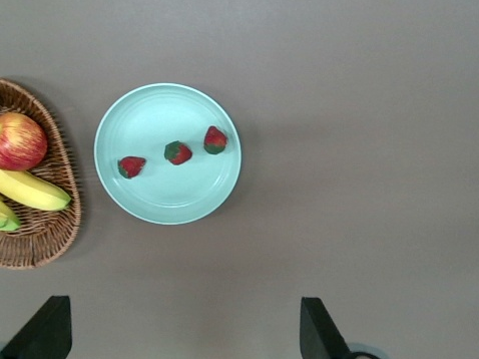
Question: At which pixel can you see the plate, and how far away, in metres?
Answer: (158,115), 0.531 m

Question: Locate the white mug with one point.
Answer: I don't see any white mug in this image.

